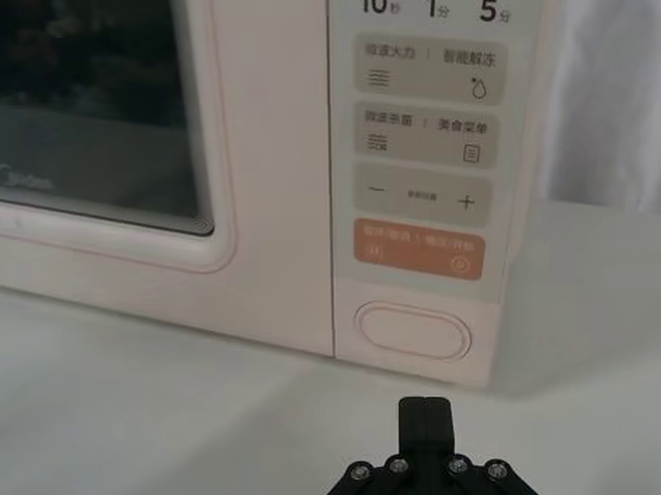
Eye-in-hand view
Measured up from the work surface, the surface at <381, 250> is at 85 mm.
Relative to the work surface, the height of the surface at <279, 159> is 122 mm.
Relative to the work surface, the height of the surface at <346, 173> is 121 mm.
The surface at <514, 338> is 0 mm above the work surface.
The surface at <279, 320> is 31 mm above the work surface.
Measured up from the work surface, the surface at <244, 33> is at 175 mm.
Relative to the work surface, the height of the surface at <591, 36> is 128 mm.
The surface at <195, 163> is 112 mm above the work surface.
